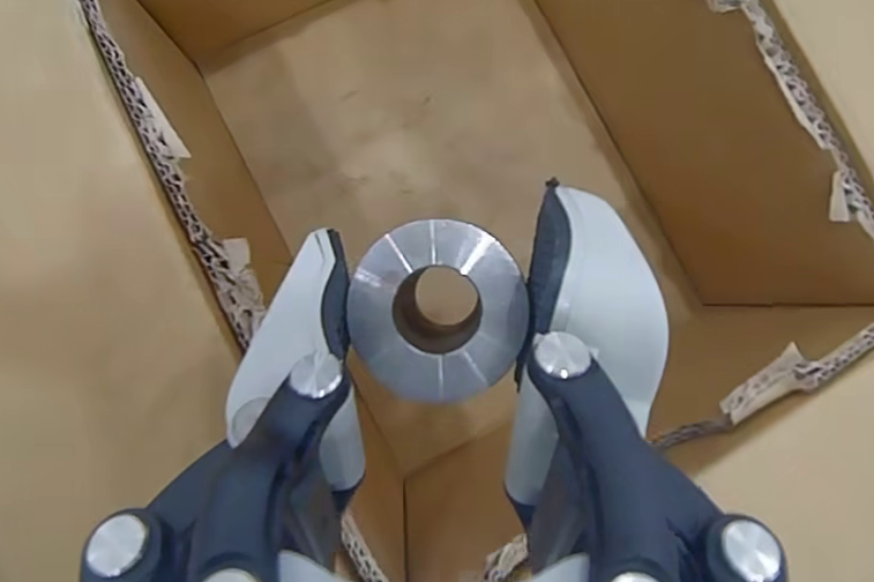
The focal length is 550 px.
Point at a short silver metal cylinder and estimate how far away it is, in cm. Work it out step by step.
Location: (423, 359)
Edge pixels: (437, 219), (437, 402)
Size in pixels = 402 - 219 = 183 px
Actual size ≈ 3.7 cm
Depth = focal length * actual size / size in pixels = 550 * 3.7 / 183 = 11.1 cm
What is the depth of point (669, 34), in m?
0.26
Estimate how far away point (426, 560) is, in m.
0.21
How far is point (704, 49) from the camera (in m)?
0.24
